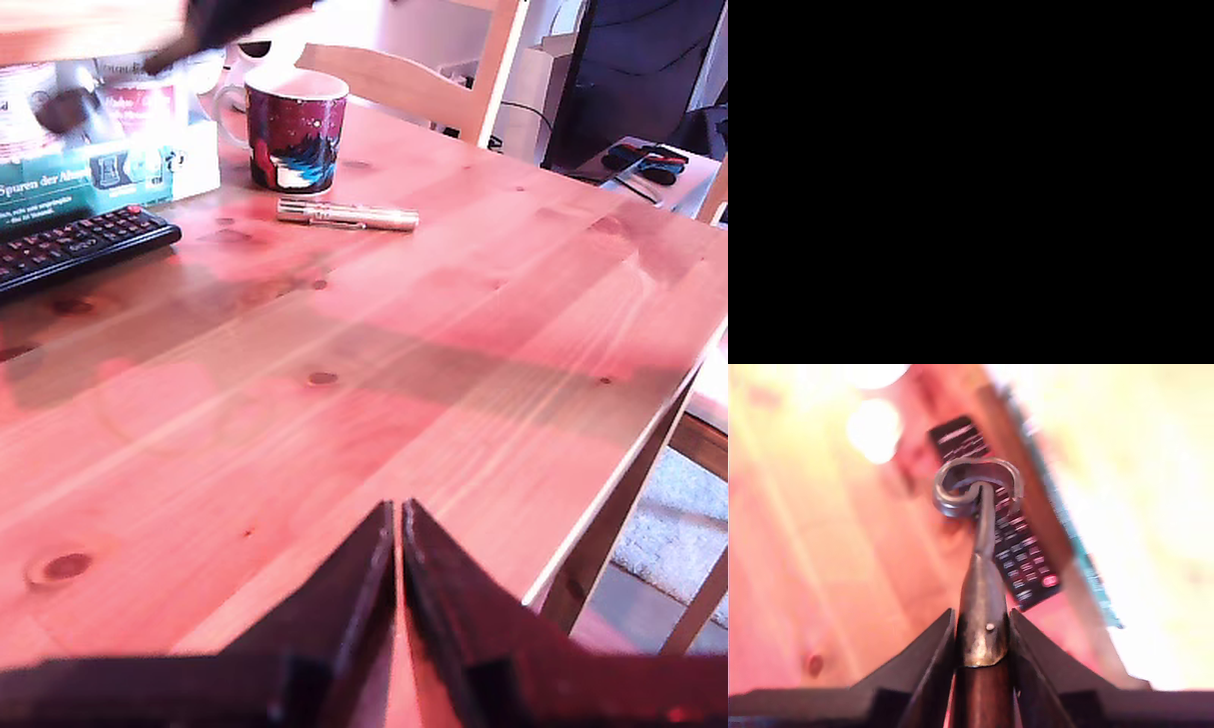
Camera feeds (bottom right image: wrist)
camera to the opener at pixel [983, 583] distance pls
Measure in millimetres. Tell me briefly.
Somewhere near 124 mm.
Depth of the surface at [1063, 683] from the viewer (millimetres)? Tell me briefly.
I'd say 80 mm.
From where this photo was taken, how far away is the surface at [920, 621] (millimetres)? Tell me briefly.
Roughly 291 mm from the viewpoint.
Which is farther away in this picture, the surface at [881, 513] or the surface at [914, 697]? Tell me briefly.
The surface at [881, 513], it's more distant.
How far does the camera sit from the surface at [915, 575] (millimetres)? Tell me briefly.
Looks like 296 mm.
How far back from the lens is the surface at [812, 437] (millimetres)? Tell me briefly.
Its depth is about 299 mm.
Does the surface at [859, 423] lie beyond 500 mm of the camera?
no
